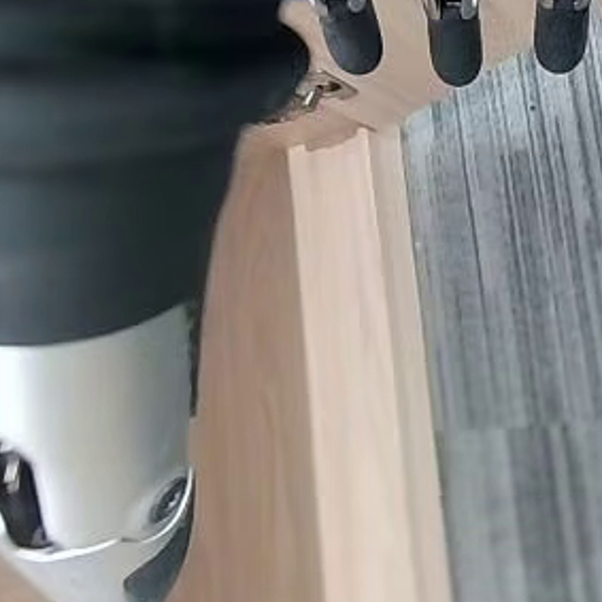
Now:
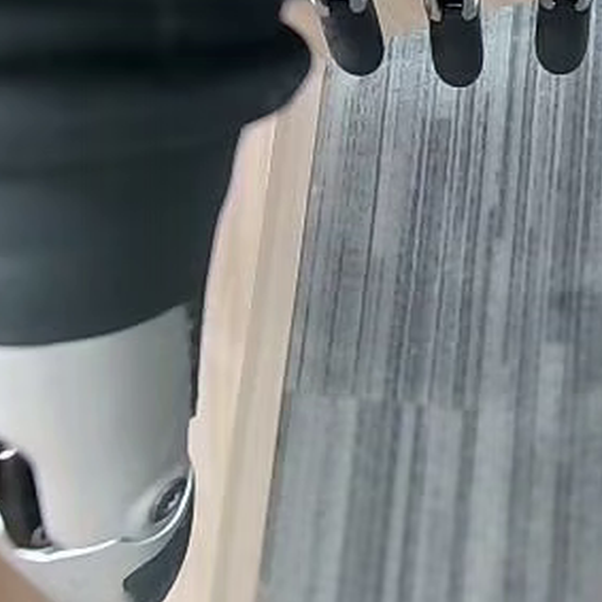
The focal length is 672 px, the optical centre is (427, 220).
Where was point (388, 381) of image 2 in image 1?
[528, 406]
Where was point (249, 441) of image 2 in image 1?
[416, 485]
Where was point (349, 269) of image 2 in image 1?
[467, 310]
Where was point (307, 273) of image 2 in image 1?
[428, 319]
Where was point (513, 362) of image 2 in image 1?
out of view
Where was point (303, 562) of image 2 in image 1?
[491, 588]
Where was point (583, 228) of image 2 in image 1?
out of view
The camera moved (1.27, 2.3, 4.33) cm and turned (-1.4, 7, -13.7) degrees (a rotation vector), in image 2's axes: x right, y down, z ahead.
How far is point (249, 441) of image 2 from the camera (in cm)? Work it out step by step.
Match in image 1: (416, 485)
Lens distortion: small
Without the rotation = (416, 485) rotated by (1.4, -7, 13.7) degrees = (273, 450)
Disparity in x = 273 − 249 = 24 px
Pixels from centre = 273 − 427 = -154 px
Depth = (focal length × move right − pixels from centre × move ahead) / disparity = (672 × 1.27 − (-154) × 4.33) / 24 = (853.44 − (-666.82)) / 24 = 1520.26 / 24 = 63.3 cm
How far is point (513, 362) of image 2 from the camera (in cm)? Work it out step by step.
Match in image 1: out of view, so can't triangulate
Depth by eye ≈ 61.6 cm
